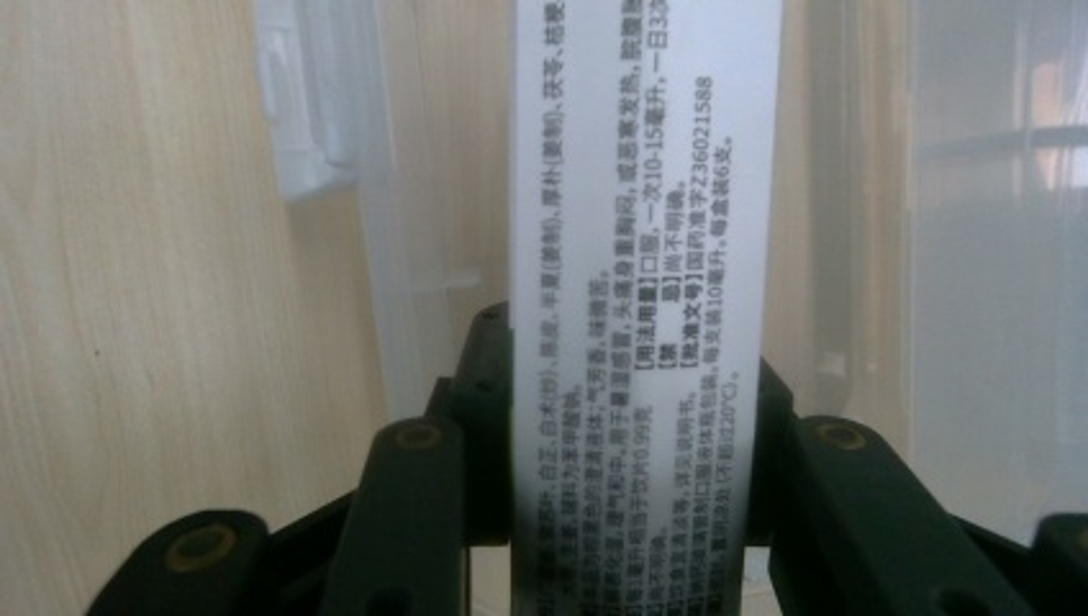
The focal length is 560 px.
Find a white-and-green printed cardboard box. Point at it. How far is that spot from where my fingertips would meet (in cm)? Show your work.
Where the fingertips would meet: pixel (587, 340), depth ≈ 11.2 cm
White-and-green printed cardboard box: pixel (642, 257), depth ≈ 6.7 cm
Ahead = object depth − fingertip depth = 6.7 − 11.2 = -4.5 cm
Right of the fingertips ≈ 0.3 cm
Down from the fingertips ≈ -1.2 cm
Distance = √(ahead² + right² + down²) = √((-4.5)² + 0.3² + (-1.2)²) = 4.7 cm
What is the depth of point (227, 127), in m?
0.22
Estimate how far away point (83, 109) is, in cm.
21.0
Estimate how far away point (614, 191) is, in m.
0.07
